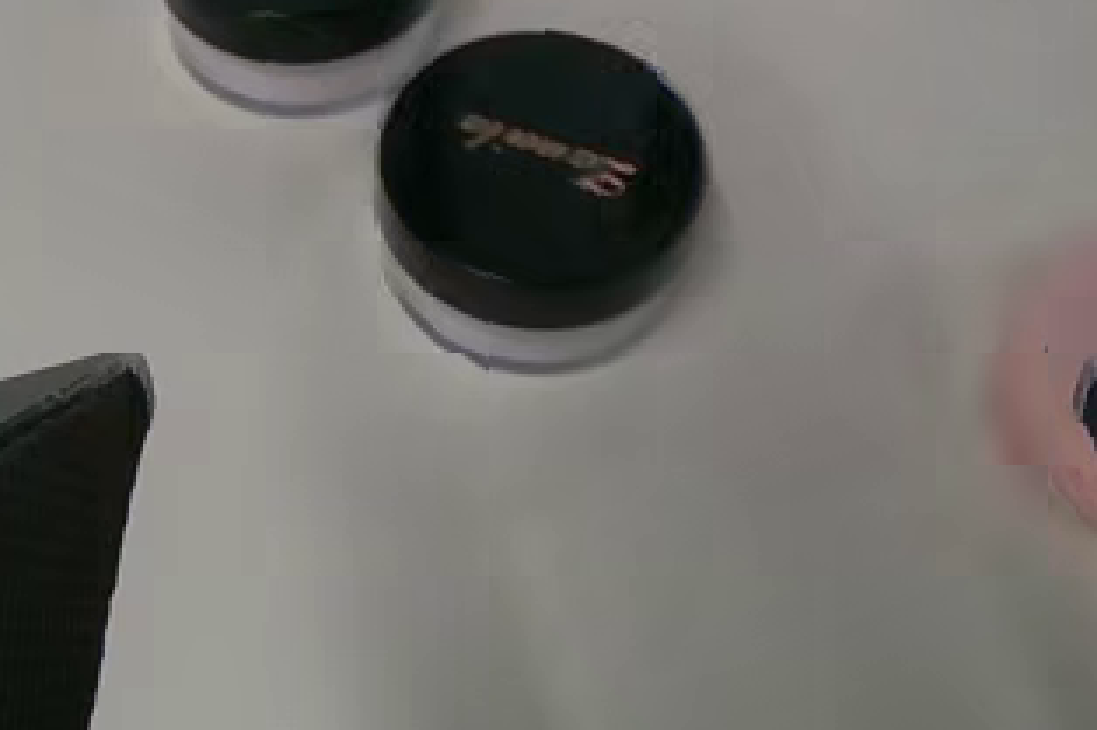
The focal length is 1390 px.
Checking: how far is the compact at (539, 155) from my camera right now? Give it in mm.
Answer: around 225 millimeters
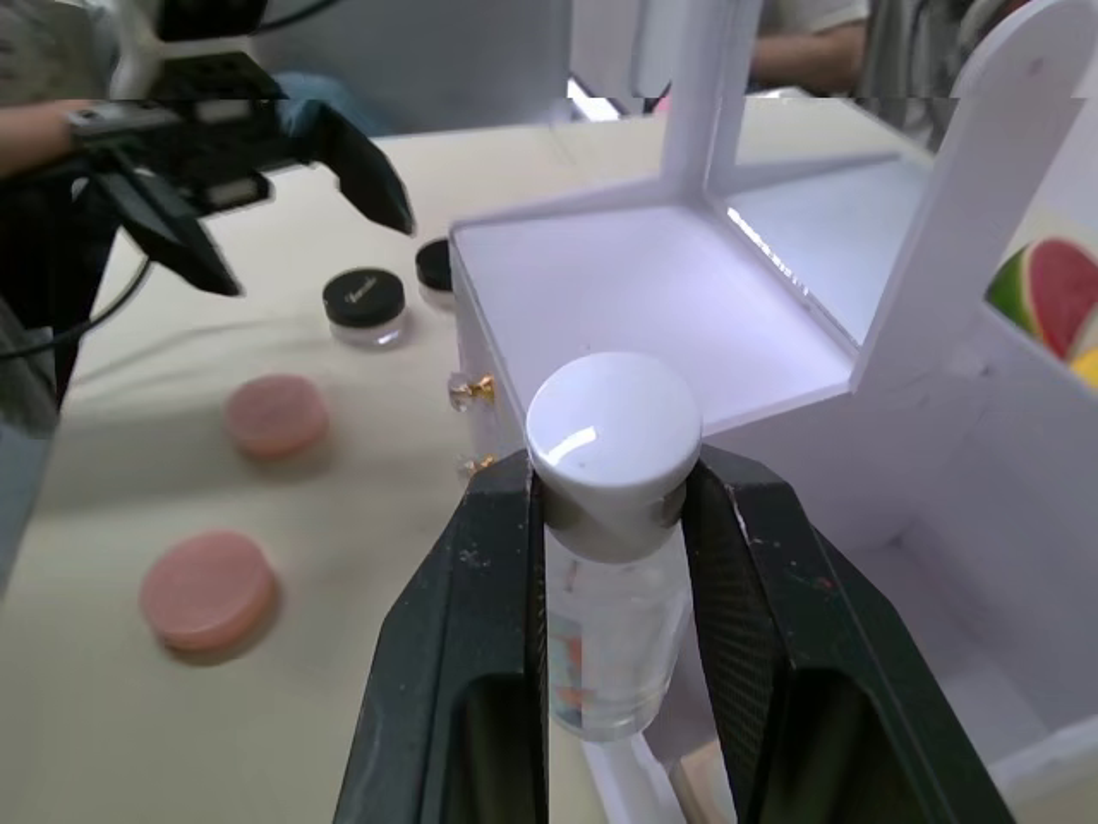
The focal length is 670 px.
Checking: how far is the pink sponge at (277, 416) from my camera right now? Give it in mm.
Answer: around 397 millimeters
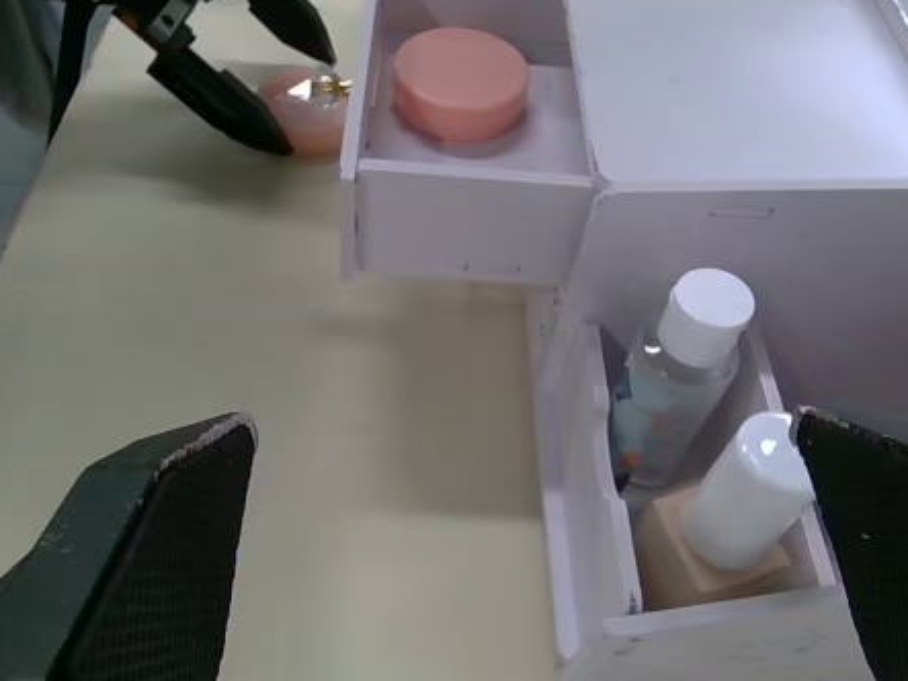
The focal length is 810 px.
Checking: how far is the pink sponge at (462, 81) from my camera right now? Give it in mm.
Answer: around 329 millimeters
